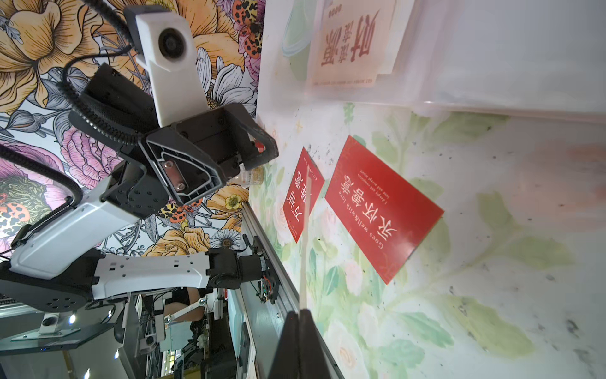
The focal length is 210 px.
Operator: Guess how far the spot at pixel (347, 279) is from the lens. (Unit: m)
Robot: Estimated at 0.278 m.
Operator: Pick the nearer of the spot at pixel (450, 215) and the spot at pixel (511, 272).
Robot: The spot at pixel (511, 272), by the look of it.
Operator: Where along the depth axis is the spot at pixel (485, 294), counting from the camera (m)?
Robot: Its depth is about 0.147 m.
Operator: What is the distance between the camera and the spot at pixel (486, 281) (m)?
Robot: I'd estimate 0.147 m.
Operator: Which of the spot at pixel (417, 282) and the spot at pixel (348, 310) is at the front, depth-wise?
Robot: The spot at pixel (417, 282) is the nearer one.
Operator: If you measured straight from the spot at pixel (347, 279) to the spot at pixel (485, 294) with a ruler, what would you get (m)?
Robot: Roughly 0.150 m in a straight line.
